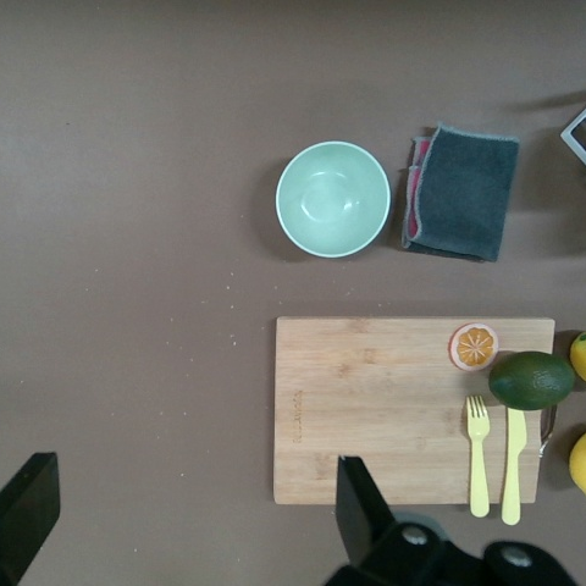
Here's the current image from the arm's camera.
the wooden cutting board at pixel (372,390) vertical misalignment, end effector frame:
Down 10.1 centimeters.
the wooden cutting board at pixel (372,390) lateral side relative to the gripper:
Right.
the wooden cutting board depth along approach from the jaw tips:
39.4 centimeters.
